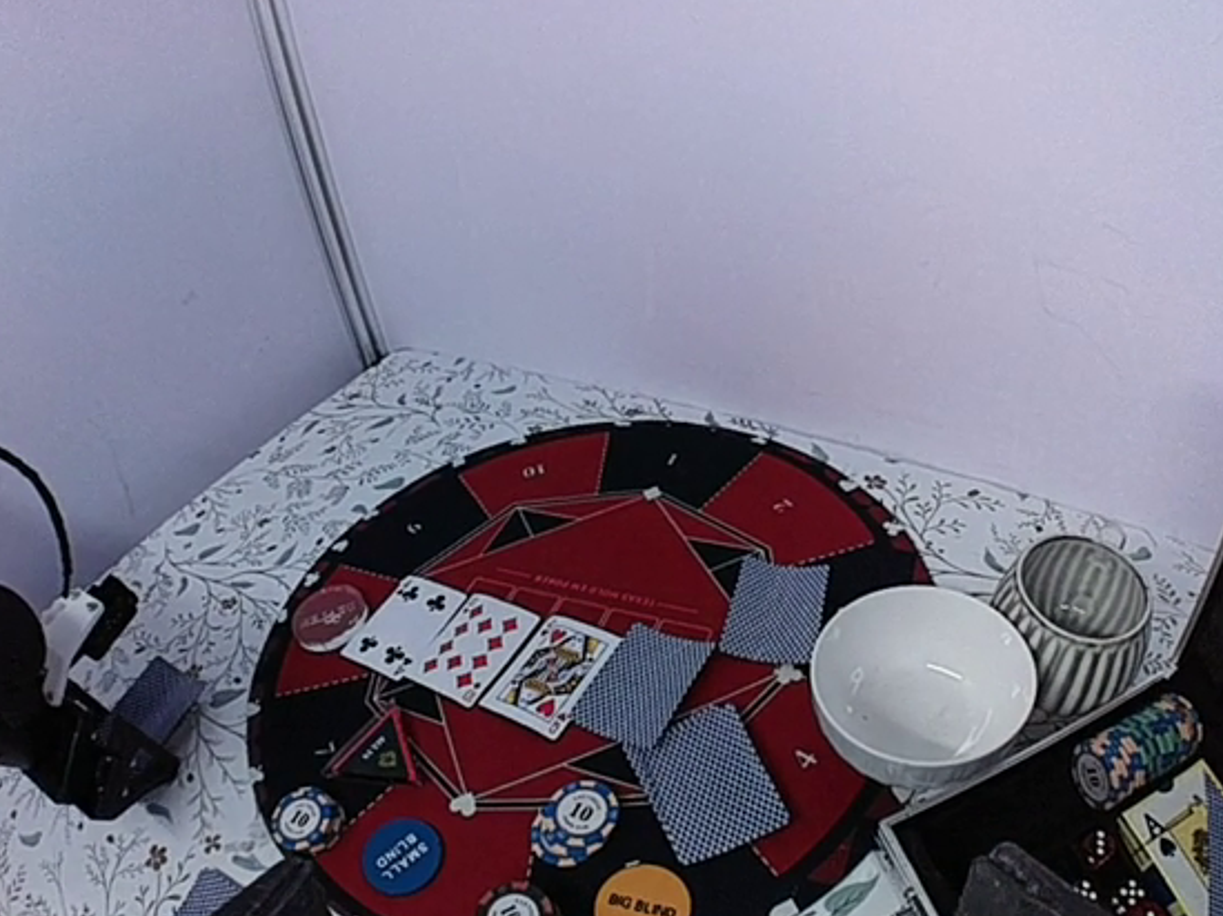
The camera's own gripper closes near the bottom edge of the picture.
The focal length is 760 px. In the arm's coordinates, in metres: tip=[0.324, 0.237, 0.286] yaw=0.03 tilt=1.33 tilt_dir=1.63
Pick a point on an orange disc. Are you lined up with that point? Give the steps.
Orange disc: pixel (643, 908)
Spot straight below the gripper: below the picture
Gap right in the picture ≈ -0.036 m
Gap up in the picture ≈ 0.107 m
Picture right, in the arm's axes = (cos(yaw), sin(yaw)) = (cos(0.03), sin(0.03)) = (1.000, 0.030)
Picture up, in the arm's axes = (-sin(yaw), cos(yaw)) = (-0.030, 1.000)
Move = gap right × picture right + gap up × picture up = -0.036 × (1.000, 0.030) + 0.107 × (-0.030, 1.000) = (-0.039, 0.106) m
Goal = tip + move = (0.324, 0.237) + (-0.039, 0.106) = (0.285, 0.343) m
Distance to move = √((-0.039)² + 0.106²) = 0.113 m
Lined up (within 0.02 m)? 0.113 ≥ 0.02, so no
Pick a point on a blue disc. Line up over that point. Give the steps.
Blue disc: pixel (401, 857)
Spot straight below the gripper: below the picture
Gap right in the picture ≈ -0.171 m
Gap up in the picture ≈ 0.140 m
Picture right, in the arm's axes = (cos(yaw), sin(yaw)) = (cos(0.03), sin(0.03)) = (1.000, 0.030)
Picture up, in the arm's axes = (-sin(yaw), cos(yaw)) = (-0.030, 1.000)
Move = gap right × picture right + gap up × picture up = -0.171 × (1.000, 0.030) + 0.140 × (-0.030, 1.000) = (-0.175, 0.135) m
Goal = tip + move = (0.324, 0.237) + (-0.175, 0.135) = (0.149, 0.372) m
Distance to move = √((-0.175)² + 0.135²) = 0.221 m
Lined up to begin with (within 0.02 m)? 0.221 ≥ 0.02, so no
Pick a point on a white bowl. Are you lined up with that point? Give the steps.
White bowl: pixel (923, 685)
Spot straight below the gripper: below the picture
Gap right in the picture ≈ 0.126 m
Gap up in the picture ≈ 0.205 m
Picture right, in the arm's axes = (cos(yaw), sin(yaw)) = (cos(0.03), sin(0.03)) = (1.000, 0.030)
Picture up, in the arm's axes = (-sin(yaw), cos(yaw)) = (-0.030, 1.000)
Move = gap right × picture right + gap up × picture up = 0.126 × (1.000, 0.030) + 0.205 × (-0.030, 1.000) = (0.120, 0.209) m
Goal = tip + move = (0.324, 0.237) + (0.120, 0.209) = (0.444, 0.446) m
Distance to move = √(0.120² + 0.209²) = 0.241 m
Lined up (within 0.02 m)? 0.241 ≥ 0.02, so no
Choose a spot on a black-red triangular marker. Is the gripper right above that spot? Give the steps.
Black-red triangular marker: pixel (379, 748)
Spot straight below the gripper: below the picture
Gap right in the picture ≈ -0.199 m
Gap up in the picture ≈ 0.215 m
Picture right, in the arm's axes = (cos(yaw), sin(yaw)) = (cos(0.03), sin(0.03)) = (1.000, 0.030)
Picture up, in the arm's axes = (-sin(yaw), cos(yaw)) = (-0.030, 1.000)
Move = gap right × picture right + gap up × picture up = -0.199 × (1.000, 0.030) + 0.215 × (-0.030, 1.000) = (-0.205, 0.209) m
Goal = tip + move = (0.324, 0.237) + (-0.205, 0.209) = (0.119, 0.446) m
Distance to move = √((-0.205)² + 0.209²) = 0.293 m
Lined up (within 0.02 m)? 0.293 ≥ 0.02, so no
